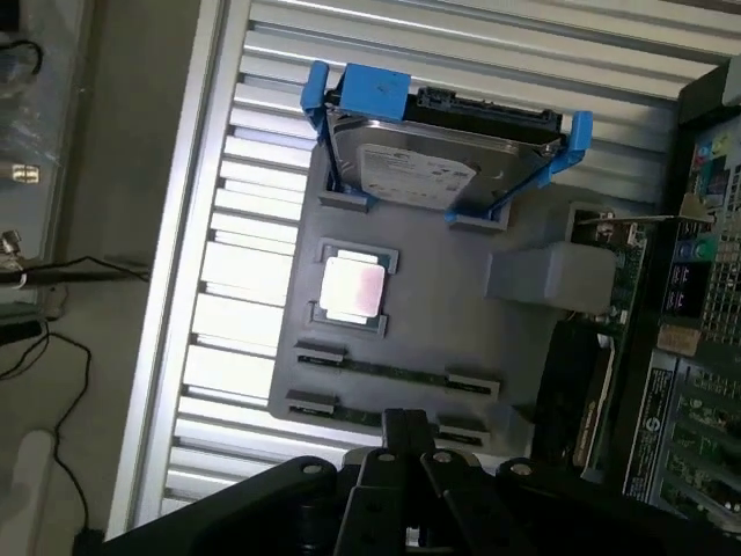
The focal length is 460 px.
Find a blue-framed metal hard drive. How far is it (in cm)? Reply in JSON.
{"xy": [434, 169], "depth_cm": 23.3}
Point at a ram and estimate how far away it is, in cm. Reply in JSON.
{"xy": [352, 415], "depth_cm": 32.9}
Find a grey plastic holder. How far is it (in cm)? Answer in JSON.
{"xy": [439, 314], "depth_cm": 33.4}
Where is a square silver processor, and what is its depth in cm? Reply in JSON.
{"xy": [350, 287], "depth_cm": 32.1}
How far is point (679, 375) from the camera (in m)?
0.323
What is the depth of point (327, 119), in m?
0.200
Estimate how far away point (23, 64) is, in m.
1.064
